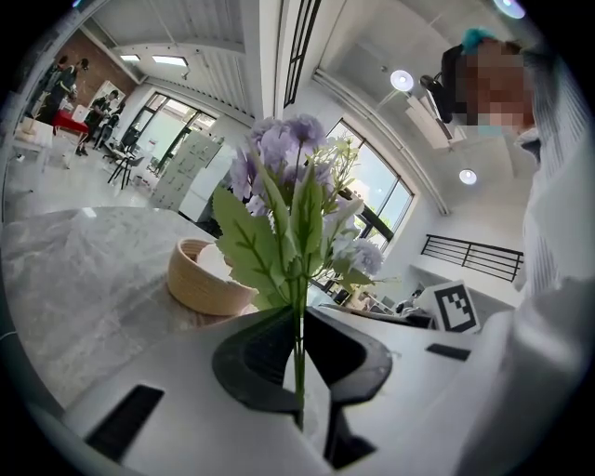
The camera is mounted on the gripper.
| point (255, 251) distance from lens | 10 centimeters |
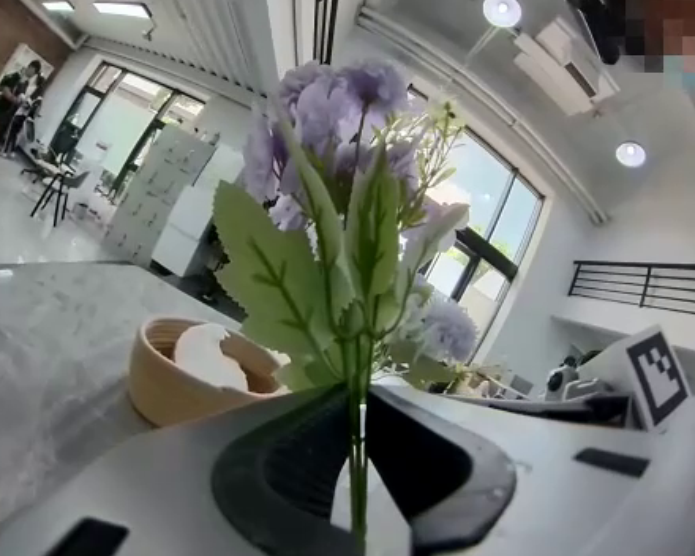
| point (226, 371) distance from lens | 29 centimeters |
